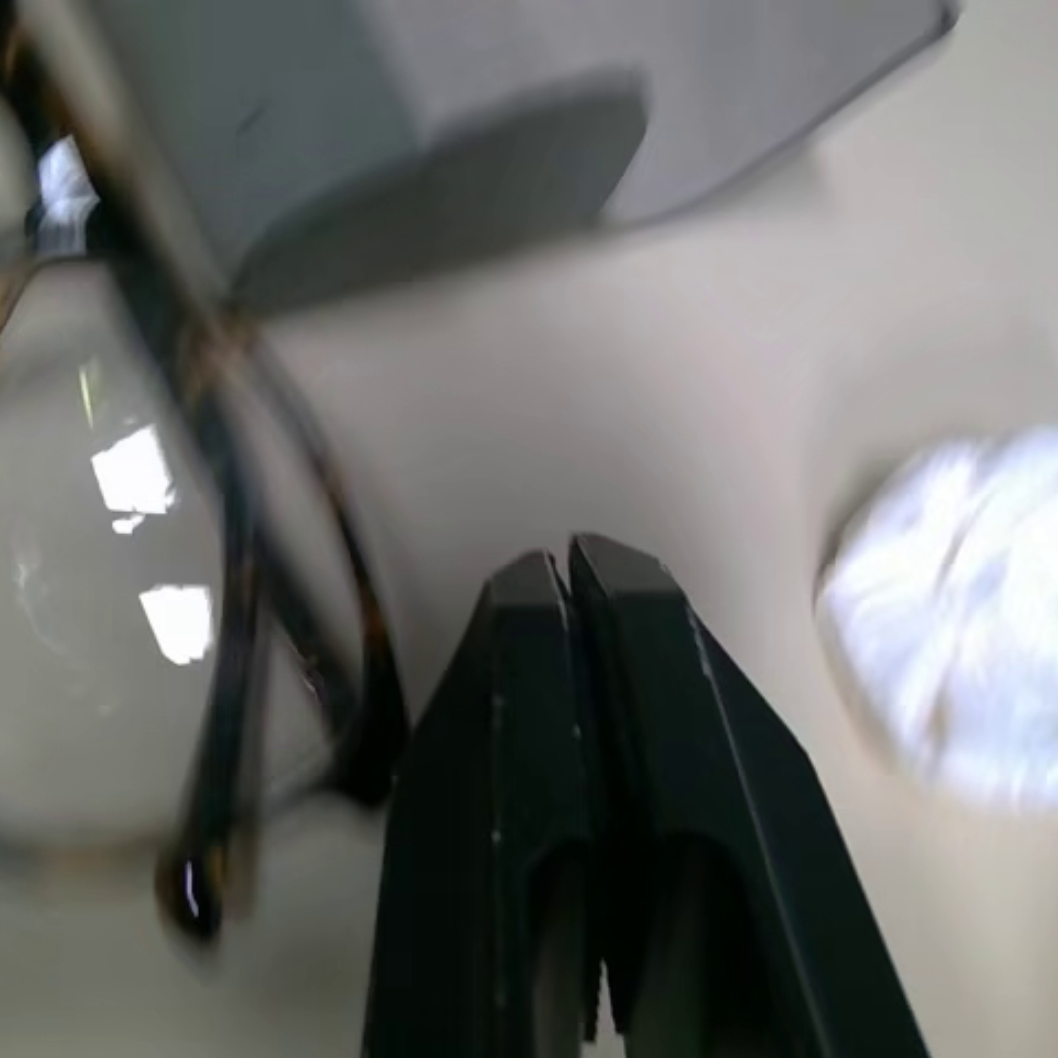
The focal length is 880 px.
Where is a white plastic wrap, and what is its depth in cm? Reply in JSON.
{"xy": [1003, 596], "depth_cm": 14.8}
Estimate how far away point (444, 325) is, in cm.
12.0
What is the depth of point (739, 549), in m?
0.137
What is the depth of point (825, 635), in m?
0.140
